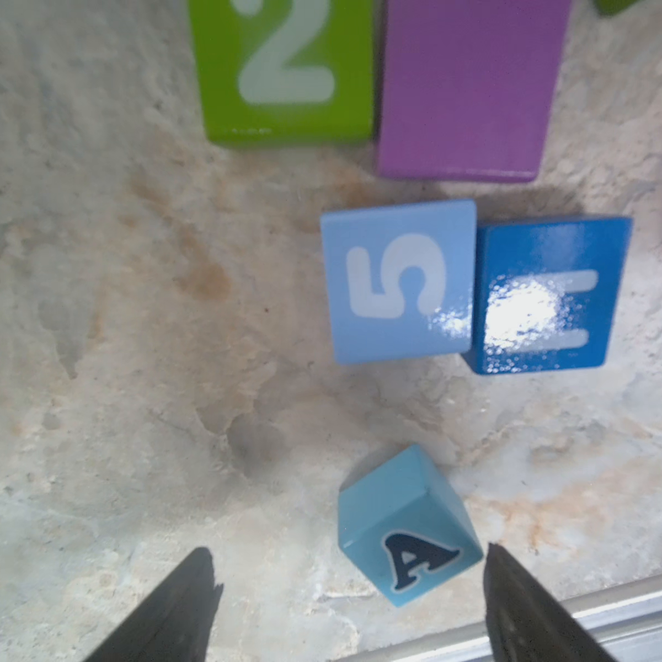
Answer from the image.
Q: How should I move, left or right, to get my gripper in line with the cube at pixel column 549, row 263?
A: right
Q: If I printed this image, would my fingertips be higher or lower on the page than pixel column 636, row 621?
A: higher
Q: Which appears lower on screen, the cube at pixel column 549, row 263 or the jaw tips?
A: the jaw tips
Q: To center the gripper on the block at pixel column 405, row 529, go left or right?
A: right
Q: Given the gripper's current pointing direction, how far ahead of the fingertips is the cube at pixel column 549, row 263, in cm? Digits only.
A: 0.8
